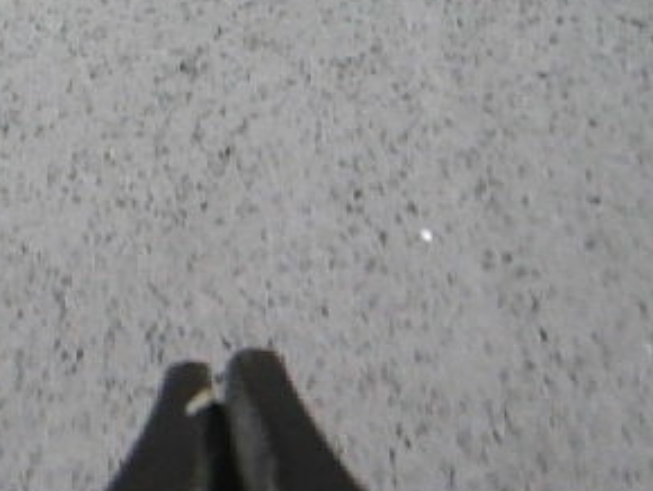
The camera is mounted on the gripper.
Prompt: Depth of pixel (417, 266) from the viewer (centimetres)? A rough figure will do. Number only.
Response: 29

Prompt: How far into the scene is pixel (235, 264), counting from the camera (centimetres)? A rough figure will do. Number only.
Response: 30

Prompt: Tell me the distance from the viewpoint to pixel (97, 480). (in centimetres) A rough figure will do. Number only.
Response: 28

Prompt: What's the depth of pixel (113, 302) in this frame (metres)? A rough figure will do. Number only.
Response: 0.30

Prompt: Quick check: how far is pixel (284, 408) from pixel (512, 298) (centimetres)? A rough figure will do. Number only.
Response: 18

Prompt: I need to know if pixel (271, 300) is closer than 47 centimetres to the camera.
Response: Yes

